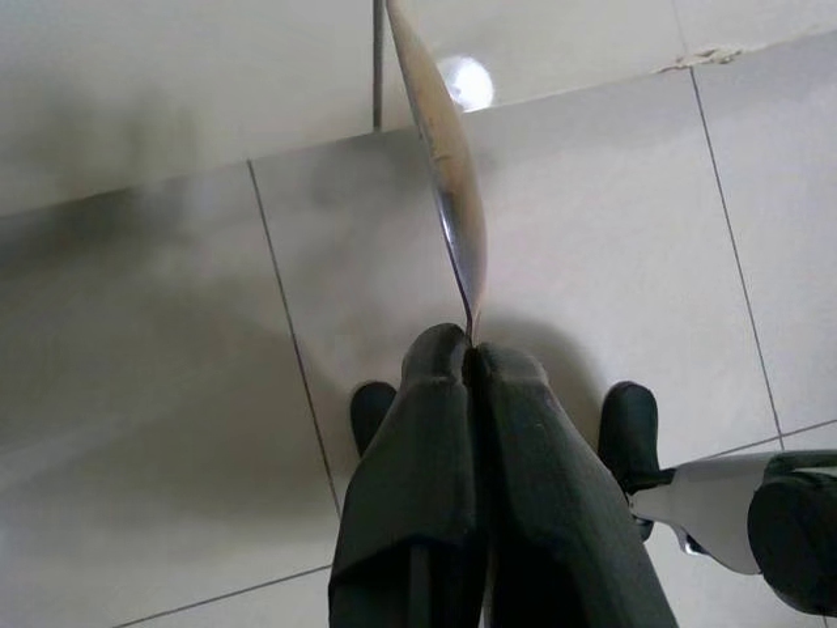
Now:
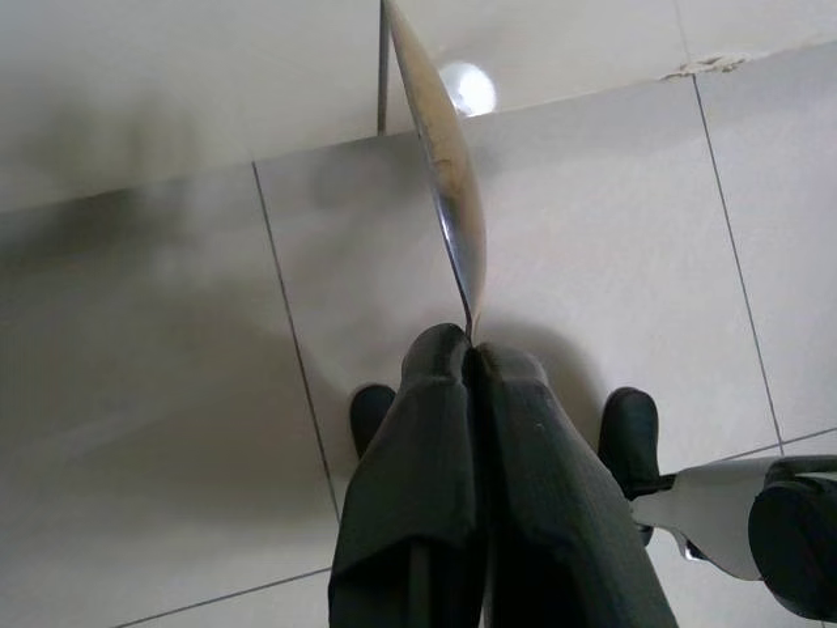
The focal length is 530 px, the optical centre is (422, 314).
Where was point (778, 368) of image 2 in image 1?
[778, 361]
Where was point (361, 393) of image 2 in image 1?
[361, 390]
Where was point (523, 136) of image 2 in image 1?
[521, 131]
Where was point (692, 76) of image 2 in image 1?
[689, 69]
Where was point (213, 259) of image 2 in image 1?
[211, 258]
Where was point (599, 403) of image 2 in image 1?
[598, 398]
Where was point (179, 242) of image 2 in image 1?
[177, 241]
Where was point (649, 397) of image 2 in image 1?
[648, 390]
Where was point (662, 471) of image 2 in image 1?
[661, 465]
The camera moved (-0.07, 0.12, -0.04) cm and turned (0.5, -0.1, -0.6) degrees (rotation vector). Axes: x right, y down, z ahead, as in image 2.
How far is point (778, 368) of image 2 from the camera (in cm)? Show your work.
Same point in image 1: (778, 361)
Lens distortion: small
Corrected for the turn = (778, 361) rotated by (-0.5, 0.1, 0.6) degrees = (779, 369)
Disparity in x = 779 - 778 = 1 px, too small to triangulate
Estimated depth ≈ 71.2 cm
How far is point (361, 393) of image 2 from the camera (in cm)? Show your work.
Same point in image 1: (361, 390)
Lens distortion: small
Corrected for the turn = (361, 390) rotated by (-0.5, 0.1, 0.6) degrees = (361, 394)
Disparity in y = 394 - 393 = 1 px, too small to triangulate
Estimated depth ≈ 65.8 cm
